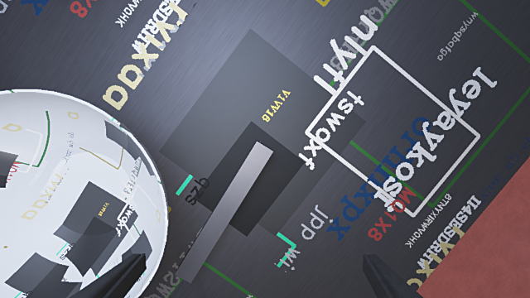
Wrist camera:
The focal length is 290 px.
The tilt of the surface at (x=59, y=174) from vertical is 90°.
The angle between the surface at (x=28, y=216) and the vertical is 48°.
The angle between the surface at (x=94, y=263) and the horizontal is 44°.
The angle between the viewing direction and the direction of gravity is 7°.
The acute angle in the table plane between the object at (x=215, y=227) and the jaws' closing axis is 58°.
